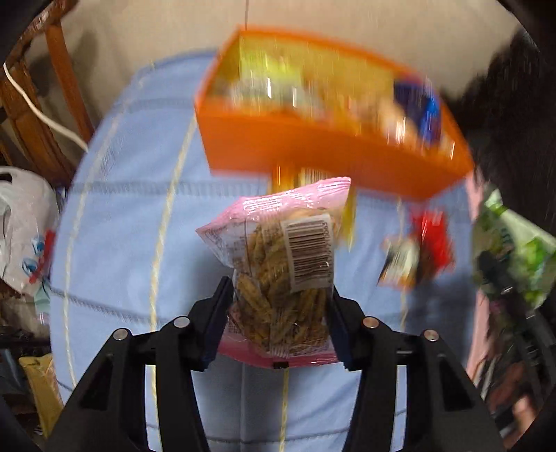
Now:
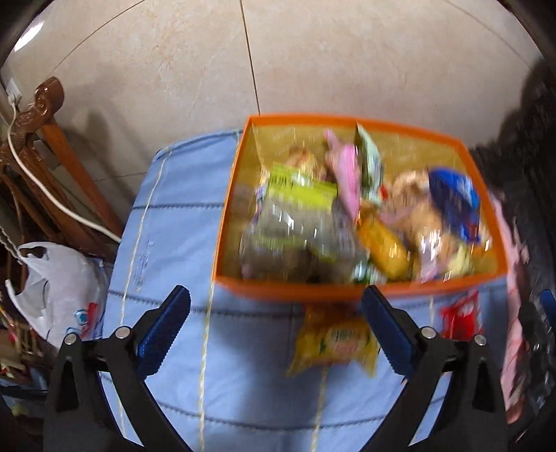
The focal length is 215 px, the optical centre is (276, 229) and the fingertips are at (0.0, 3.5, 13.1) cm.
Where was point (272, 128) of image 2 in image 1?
[256, 40]
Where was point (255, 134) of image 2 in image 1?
[241, 42]
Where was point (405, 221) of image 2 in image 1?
[371, 118]
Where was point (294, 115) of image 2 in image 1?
[277, 31]
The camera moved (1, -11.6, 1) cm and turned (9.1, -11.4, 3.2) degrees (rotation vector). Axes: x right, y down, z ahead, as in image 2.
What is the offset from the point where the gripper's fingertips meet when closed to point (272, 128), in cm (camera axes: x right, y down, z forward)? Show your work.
In image 1: (256, 40)
Lens distortion: too large to triangulate
Depth ≈ 26.6 cm
Right of the camera ≈ -0.5 cm
Down from the camera ≈ -13.5 cm
Offset = (right, down, depth) - fingertips = (-0.5, -13.5, 26.6) - (0.0, 3.5, 13.1) = (-0.5, -17.0, 13.5) cm
Would closing now pinch that exact spot? no
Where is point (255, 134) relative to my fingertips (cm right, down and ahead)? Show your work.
In image 1: (241, 42)
Lens distortion: too large to triangulate
Depth ≈ 27.5 cm
Right of the camera ≈ -2.8 cm
Down from the camera ≈ -13.1 cm
Offset = (right, down, depth) - fingertips = (-2.8, -13.1, 27.5) - (0.0, 3.5, 13.1) = (-2.8, -16.6, 14.4) cm
Would closing now pinch that exact spot? no
